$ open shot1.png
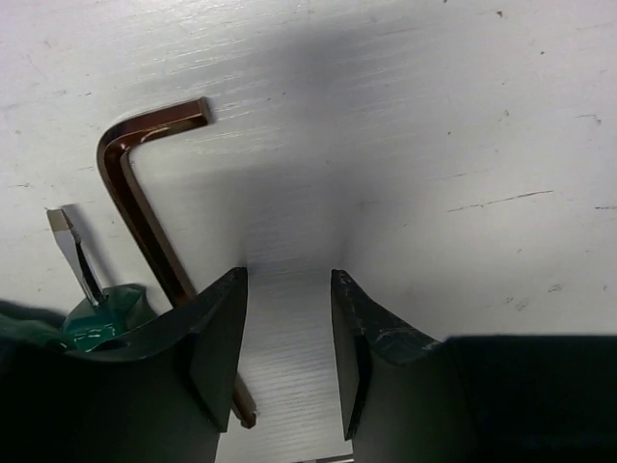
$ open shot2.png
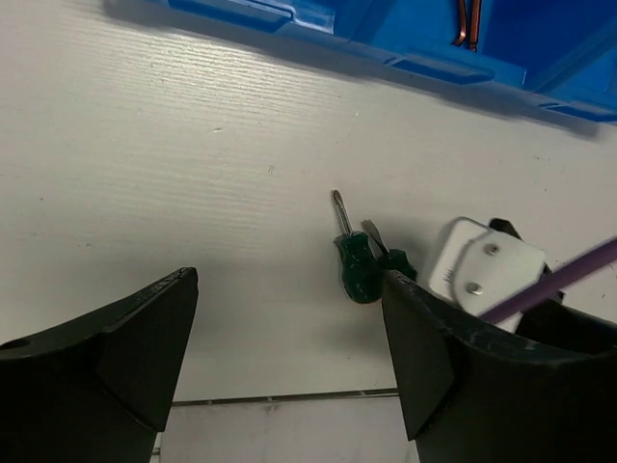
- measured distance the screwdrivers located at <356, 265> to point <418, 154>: 0.113 metres
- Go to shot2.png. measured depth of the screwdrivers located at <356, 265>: 0.308 metres
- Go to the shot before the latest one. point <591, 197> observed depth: 0.139 metres
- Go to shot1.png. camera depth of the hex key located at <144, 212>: 0.131 metres
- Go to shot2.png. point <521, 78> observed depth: 0.274 metres
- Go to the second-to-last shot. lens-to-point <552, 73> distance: 0.116 metres
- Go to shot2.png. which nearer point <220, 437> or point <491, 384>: Point <491, 384>
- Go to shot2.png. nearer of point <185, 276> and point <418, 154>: Point <185, 276>
